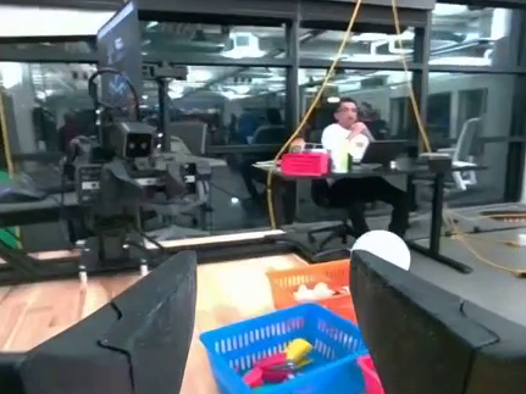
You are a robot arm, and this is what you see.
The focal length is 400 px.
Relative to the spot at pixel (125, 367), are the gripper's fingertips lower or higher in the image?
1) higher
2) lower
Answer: 1) higher
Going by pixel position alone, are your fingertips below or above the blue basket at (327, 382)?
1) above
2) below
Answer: 1) above
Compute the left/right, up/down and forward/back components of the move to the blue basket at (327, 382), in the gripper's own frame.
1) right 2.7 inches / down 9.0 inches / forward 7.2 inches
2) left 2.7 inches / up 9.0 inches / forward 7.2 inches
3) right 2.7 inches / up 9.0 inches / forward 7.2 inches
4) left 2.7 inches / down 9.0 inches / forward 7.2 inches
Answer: 1) right 2.7 inches / down 9.0 inches / forward 7.2 inches
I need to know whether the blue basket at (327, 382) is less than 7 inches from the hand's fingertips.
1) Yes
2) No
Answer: 2) No
